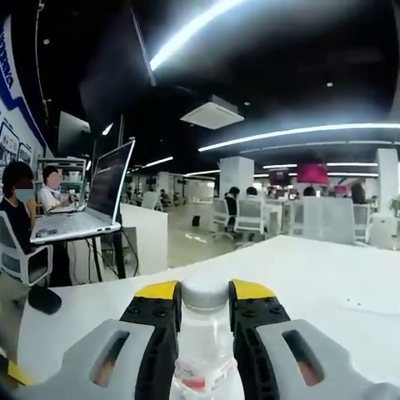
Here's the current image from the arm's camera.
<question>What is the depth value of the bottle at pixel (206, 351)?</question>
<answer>The bottle at pixel (206, 351) sits about 20.0 cm away.</answer>
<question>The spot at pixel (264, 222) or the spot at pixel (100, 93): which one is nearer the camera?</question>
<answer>I'd say the spot at pixel (100, 93).</answer>
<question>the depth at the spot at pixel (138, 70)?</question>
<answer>It's roughly 35.7 cm from the lens.</answer>
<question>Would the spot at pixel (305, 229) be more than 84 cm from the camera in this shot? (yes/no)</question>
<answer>yes</answer>
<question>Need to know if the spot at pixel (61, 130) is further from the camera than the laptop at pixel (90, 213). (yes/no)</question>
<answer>yes</answer>
